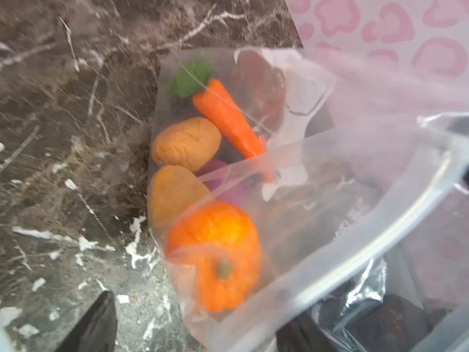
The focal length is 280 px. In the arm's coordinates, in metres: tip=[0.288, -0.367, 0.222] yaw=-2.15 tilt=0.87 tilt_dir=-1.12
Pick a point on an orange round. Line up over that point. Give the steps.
Orange round: at (214, 240)
Going straight down, the gripper lands at: (76, 253)
Error right in the picture ~ 0.077 m
Error up in the picture ~ 0.014 m
Picture right, in the arm's axes = (cos(yaw), sin(yaw)) = (cos(-2.15), sin(-2.15)) = (-0.547, -0.837)
Picture up, in the arm's axes = (-sin(yaw), cos(yaw)) = (0.837, -0.547)
Move = error right * picture right + error up * picture up = 0.077 * (-0.547, -0.837) + 0.014 * (0.837, -0.547) = (-0.030, -0.072) m
New position = tip + move = (0.288, -0.367) + (-0.030, -0.072) = (0.258, -0.439) m
Length of the move = sqrt((-0.030)**2 + (-0.072)**2) = 0.078 m
Already lined up (within 0.02 m)? 0.078 >= 0.02, so no
